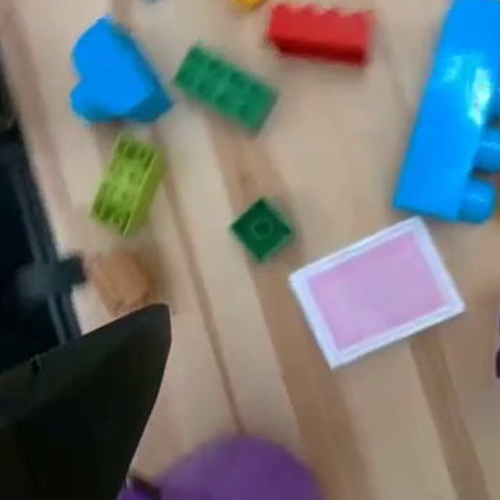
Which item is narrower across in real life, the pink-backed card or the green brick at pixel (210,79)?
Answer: green brick
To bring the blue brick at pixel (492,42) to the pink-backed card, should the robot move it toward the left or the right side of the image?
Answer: left
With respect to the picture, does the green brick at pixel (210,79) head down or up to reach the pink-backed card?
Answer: down
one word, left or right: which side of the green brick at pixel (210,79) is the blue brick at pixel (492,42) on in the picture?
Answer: right
